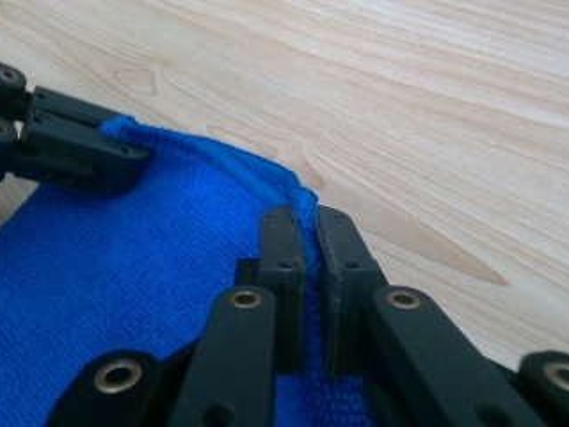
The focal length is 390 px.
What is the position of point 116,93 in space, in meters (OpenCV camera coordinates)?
(-0.085, -0.060, 0.191)

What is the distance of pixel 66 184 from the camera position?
125mm

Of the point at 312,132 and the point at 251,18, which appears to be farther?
the point at 251,18

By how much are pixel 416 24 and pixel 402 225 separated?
0.386 feet

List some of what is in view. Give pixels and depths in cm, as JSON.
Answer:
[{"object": "blue towel", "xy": [114, 267], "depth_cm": 12.5}]

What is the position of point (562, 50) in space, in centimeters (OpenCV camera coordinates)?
(12.9, -7.5, 18.3)

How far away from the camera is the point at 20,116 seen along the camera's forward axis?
0.124m

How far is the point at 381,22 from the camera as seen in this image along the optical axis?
0.202m

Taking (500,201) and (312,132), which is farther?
(312,132)

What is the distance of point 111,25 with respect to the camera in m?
0.220

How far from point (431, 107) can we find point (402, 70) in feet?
0.085

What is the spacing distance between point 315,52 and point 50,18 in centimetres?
16.6

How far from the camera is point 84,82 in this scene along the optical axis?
0.646 feet

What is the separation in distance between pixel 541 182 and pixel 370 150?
0.212 ft

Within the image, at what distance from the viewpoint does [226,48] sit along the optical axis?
20.1 cm

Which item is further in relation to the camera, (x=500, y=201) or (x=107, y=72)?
(x=107, y=72)

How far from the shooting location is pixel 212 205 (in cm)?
13.4

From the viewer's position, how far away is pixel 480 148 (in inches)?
6.26
